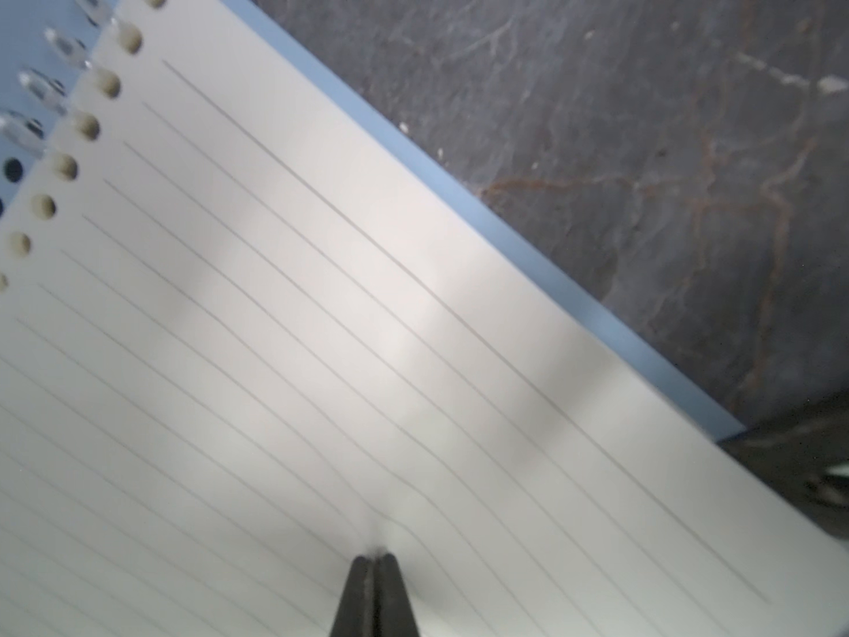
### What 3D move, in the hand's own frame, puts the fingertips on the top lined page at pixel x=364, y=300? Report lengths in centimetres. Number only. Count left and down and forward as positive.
0.3, -5.8, 2.0

